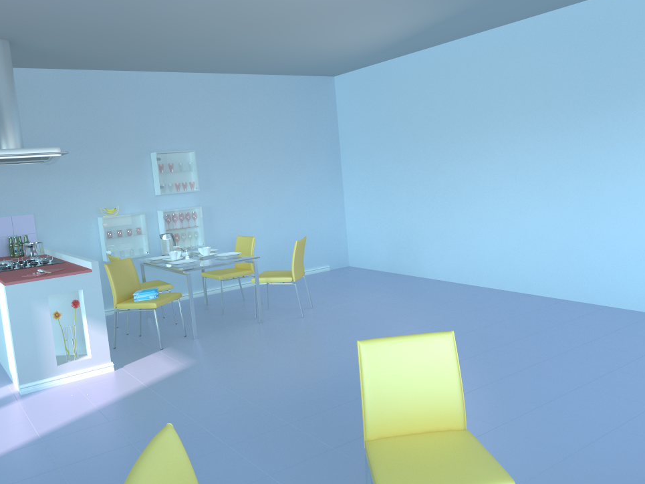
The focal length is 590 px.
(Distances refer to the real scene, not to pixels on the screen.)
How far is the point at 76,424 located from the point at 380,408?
2099mm

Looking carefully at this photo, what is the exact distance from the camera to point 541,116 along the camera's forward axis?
5.23 meters

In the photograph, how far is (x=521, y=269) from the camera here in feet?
18.3

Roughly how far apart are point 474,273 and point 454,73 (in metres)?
2.04

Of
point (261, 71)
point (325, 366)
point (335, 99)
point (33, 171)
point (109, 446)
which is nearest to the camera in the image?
point (109, 446)

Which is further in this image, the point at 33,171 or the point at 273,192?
the point at 273,192

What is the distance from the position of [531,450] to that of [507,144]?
11.5ft

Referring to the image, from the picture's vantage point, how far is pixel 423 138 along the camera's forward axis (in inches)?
254

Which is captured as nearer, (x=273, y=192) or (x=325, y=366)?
(x=325, y=366)

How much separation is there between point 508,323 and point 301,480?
2628mm

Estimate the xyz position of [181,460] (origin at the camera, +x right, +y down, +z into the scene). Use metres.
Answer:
(-0.34, 0.53, 1.45)

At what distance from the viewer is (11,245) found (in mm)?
5401

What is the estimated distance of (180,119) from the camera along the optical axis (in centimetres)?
651

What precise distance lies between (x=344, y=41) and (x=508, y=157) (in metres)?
1.89

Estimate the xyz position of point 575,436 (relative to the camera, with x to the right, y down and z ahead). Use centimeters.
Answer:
(115, 89, 271)

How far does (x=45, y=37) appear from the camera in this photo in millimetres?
4553

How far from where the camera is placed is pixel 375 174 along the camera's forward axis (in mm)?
7244

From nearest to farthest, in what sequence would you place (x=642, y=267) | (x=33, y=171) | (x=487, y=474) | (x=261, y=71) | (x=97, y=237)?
(x=487, y=474) → (x=642, y=267) → (x=33, y=171) → (x=97, y=237) → (x=261, y=71)

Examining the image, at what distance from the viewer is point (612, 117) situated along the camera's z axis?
4.71 meters

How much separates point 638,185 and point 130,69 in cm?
483

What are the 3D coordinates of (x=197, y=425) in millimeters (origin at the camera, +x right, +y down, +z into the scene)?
(-670, 984, 3177)

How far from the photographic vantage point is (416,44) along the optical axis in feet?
19.9
